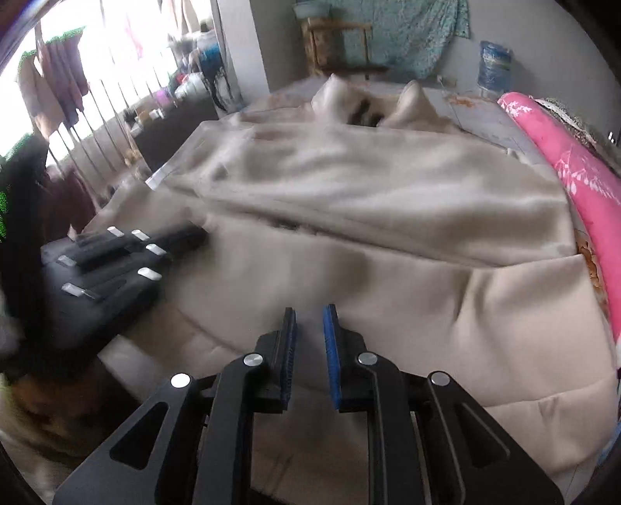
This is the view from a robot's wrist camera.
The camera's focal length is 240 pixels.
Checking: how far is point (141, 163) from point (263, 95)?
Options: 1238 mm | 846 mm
1238 mm
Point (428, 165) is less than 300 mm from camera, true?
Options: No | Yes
Yes
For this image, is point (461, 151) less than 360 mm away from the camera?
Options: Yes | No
Yes
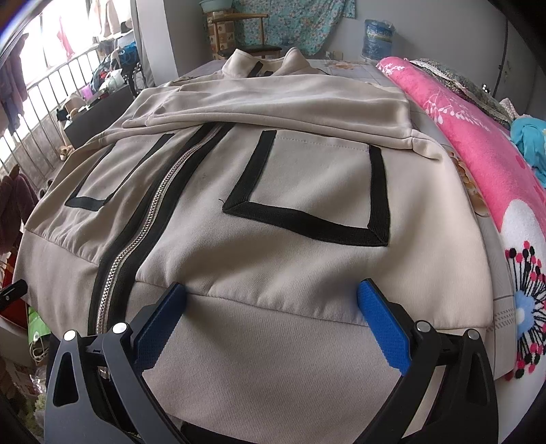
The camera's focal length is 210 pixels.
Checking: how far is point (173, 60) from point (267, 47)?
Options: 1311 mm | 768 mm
768 mm
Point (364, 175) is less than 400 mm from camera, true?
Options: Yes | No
Yes
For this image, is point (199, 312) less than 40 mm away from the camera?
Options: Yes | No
No
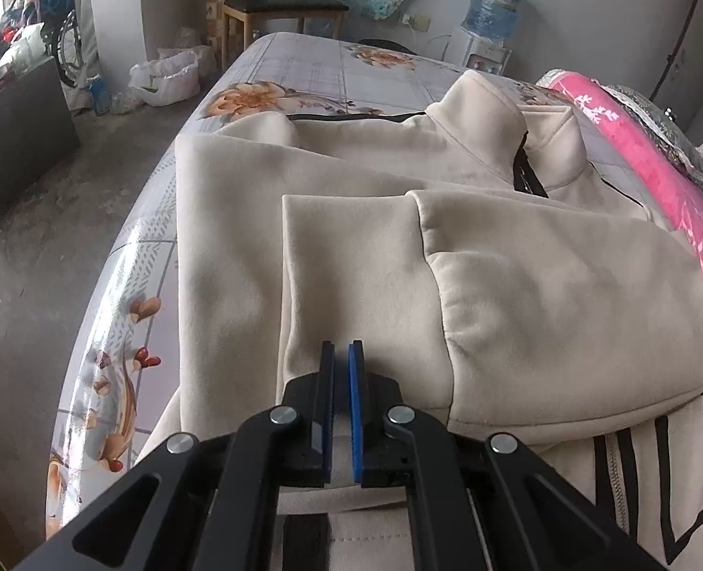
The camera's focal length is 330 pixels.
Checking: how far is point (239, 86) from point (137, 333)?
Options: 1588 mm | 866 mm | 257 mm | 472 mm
257 mm
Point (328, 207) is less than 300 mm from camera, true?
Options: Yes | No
Yes
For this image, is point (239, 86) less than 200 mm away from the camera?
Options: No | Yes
No
